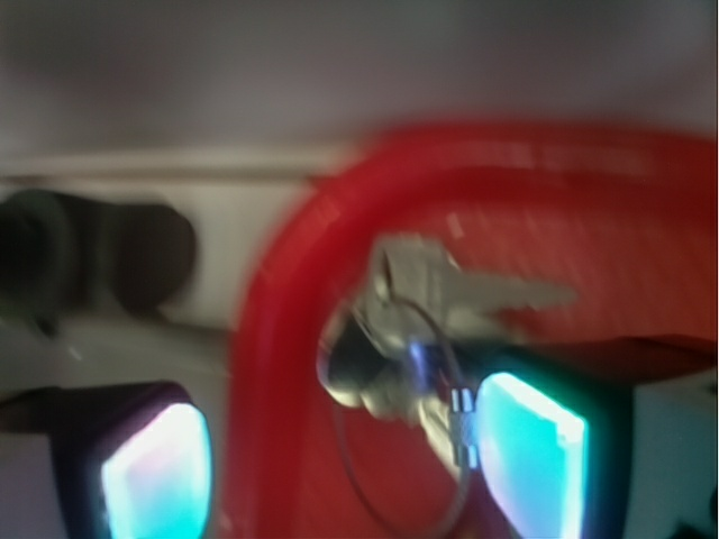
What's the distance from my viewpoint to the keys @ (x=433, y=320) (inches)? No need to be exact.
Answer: 3 in
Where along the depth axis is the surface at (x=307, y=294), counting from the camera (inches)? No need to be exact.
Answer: 3 in
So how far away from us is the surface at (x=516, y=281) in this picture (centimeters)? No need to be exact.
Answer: 8 cm
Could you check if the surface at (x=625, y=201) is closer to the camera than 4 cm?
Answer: no
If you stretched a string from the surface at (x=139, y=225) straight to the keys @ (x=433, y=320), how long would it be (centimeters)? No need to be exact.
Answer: 7 cm
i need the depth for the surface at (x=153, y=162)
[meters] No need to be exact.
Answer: 0.11 m
